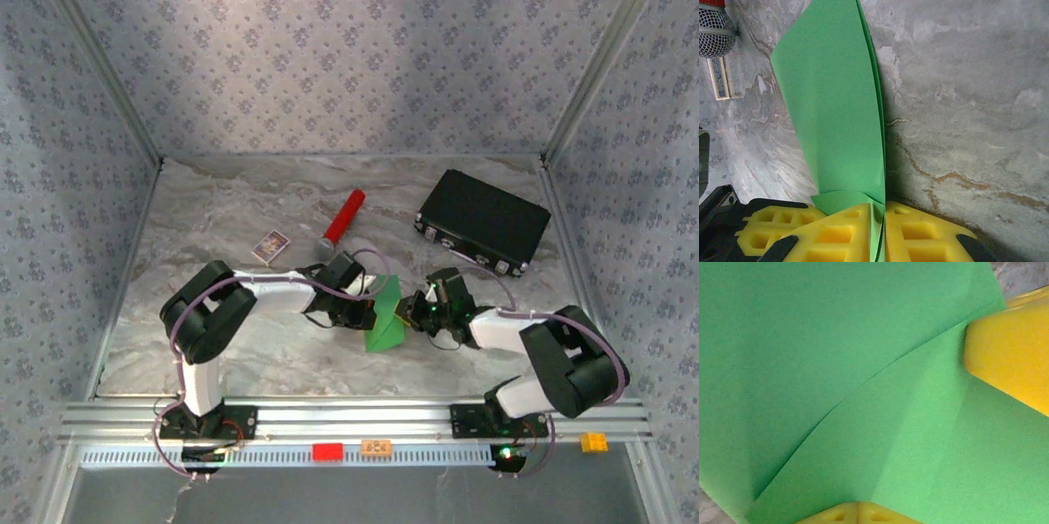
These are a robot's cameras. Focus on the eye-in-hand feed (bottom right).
How much distance separates the camera from the paper near (794, 339)?
Answer:
6.9 cm
What lateral offset separates the paper near (794, 339) from the gripper's fingertips?
Answer:
1.4 cm left
